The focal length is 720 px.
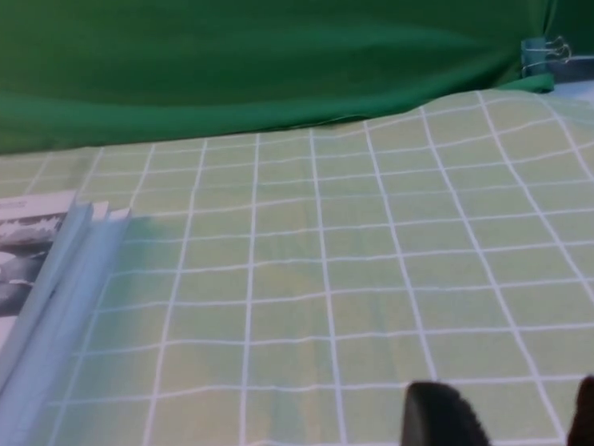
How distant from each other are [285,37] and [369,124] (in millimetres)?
97

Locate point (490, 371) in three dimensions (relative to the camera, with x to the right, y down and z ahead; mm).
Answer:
(87, 67, 334)

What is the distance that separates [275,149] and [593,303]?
10.30 inches

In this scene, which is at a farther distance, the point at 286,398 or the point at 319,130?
the point at 319,130

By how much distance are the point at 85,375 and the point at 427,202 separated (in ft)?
0.763

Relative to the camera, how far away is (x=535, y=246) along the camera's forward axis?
0.410 metres

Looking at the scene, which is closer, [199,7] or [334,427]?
[334,427]

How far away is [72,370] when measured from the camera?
35.9 centimetres

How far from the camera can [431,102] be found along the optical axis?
1.903ft

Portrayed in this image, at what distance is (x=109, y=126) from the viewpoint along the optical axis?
1.975ft

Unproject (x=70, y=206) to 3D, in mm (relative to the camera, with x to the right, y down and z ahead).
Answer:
(-133, -10, 419)

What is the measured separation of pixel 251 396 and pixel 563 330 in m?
0.150

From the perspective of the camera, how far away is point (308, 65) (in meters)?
0.586

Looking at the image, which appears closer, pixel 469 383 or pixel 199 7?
pixel 469 383

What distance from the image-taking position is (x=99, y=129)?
1.977 ft

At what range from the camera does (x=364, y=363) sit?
0.346 m

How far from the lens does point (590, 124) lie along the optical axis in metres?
0.512

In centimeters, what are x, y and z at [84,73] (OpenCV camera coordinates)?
(-17.4, -12.3, 58.8)

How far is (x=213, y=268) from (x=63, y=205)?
3.76 inches

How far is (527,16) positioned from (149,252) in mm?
345

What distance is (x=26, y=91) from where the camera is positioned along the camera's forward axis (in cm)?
60.0
